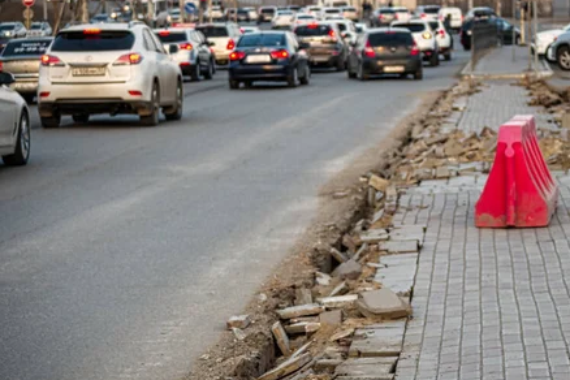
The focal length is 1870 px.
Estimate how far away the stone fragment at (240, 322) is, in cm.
1104.3
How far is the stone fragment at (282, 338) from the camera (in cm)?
1082.6
